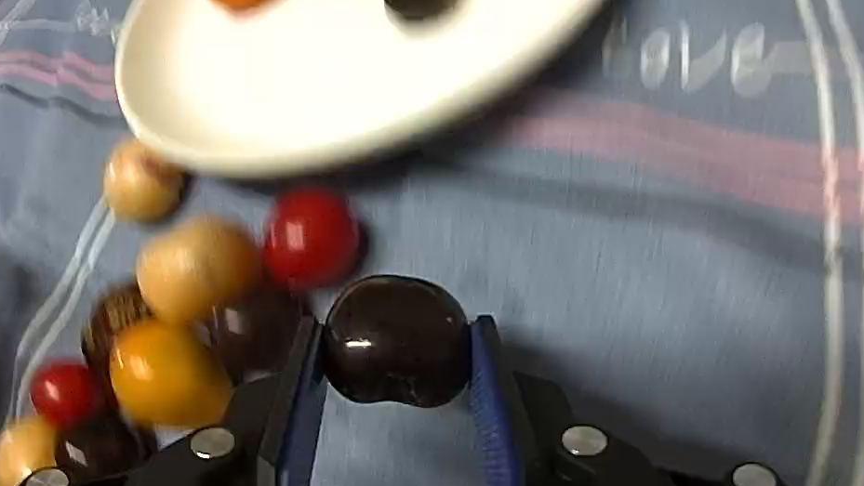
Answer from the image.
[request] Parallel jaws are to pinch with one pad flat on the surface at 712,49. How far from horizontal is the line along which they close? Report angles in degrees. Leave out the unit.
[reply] 90
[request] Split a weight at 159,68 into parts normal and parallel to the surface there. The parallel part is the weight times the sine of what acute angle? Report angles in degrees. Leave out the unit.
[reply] 45
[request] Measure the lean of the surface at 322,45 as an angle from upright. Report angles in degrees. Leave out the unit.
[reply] 88
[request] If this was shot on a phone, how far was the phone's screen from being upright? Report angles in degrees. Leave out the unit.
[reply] 58
